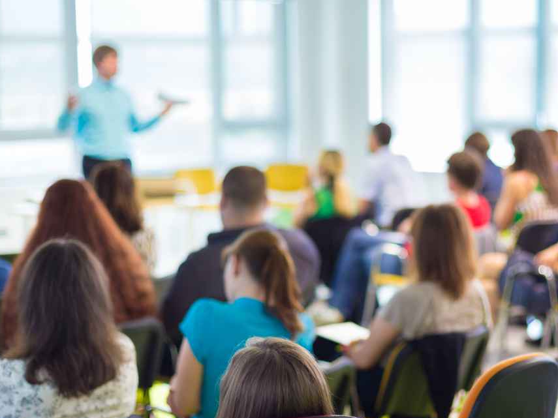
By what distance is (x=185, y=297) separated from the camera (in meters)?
4.02

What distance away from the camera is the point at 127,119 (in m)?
7.59

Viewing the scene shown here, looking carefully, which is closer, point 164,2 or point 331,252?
point 331,252

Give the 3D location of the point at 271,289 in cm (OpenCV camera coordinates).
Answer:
(-2, 24, 287)

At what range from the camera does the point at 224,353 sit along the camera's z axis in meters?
2.82

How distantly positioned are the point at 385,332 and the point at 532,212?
2759 mm

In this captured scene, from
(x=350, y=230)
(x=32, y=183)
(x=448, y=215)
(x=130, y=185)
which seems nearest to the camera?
(x=448, y=215)

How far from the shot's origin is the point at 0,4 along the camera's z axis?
8782 mm

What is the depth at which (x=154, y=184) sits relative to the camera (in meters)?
8.87

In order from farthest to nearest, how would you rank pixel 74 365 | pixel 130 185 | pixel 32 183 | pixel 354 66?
pixel 354 66 > pixel 32 183 > pixel 130 185 > pixel 74 365

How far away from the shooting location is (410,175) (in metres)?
7.30

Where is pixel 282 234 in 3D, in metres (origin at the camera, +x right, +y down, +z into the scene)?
(0.02, 0.12, 4.47)

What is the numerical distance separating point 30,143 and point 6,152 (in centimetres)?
24

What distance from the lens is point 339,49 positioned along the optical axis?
11.1 metres

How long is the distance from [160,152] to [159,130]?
237 mm

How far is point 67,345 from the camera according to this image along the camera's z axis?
2.48 meters

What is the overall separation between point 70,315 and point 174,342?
1.73 m

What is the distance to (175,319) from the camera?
4.06 m

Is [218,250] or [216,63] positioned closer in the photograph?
[218,250]

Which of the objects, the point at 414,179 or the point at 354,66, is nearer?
the point at 414,179

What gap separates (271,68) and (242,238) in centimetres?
831

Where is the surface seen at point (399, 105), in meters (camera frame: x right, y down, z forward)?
(1.39, -1.20, 11.29)

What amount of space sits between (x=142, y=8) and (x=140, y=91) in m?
0.83
